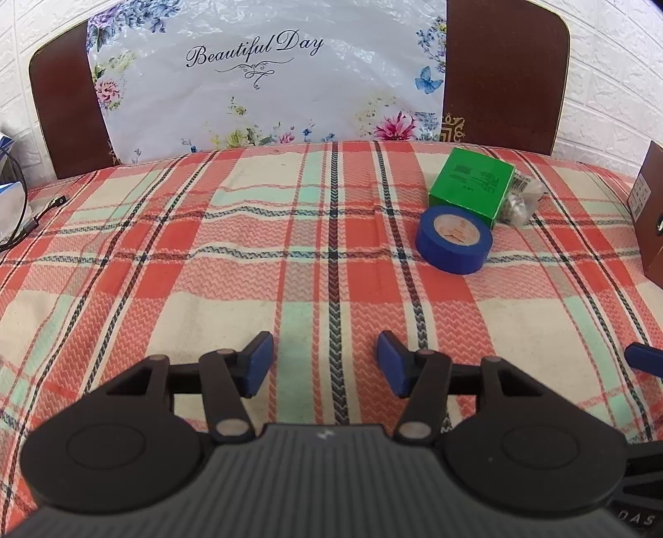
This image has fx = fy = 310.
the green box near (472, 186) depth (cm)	22.2
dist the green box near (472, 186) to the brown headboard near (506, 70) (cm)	24.2
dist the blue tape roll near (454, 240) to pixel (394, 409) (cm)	12.1
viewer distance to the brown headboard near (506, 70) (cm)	29.4
